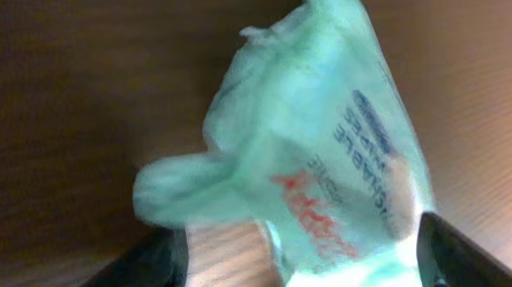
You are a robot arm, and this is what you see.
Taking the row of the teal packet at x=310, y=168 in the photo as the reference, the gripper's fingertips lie below it.
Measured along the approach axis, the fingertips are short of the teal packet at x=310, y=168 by 1.3 cm.
